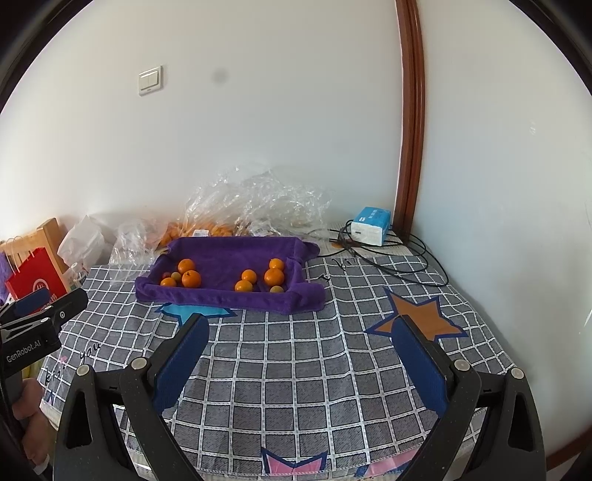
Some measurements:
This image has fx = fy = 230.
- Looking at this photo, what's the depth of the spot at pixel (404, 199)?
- 689 millimetres.
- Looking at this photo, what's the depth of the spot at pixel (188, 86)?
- 472 millimetres.
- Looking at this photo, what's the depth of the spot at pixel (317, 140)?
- 610 millimetres.
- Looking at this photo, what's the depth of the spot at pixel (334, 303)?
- 406 millimetres.
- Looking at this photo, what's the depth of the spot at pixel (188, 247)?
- 556 millimetres.
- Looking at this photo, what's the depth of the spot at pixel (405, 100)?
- 537 millimetres.
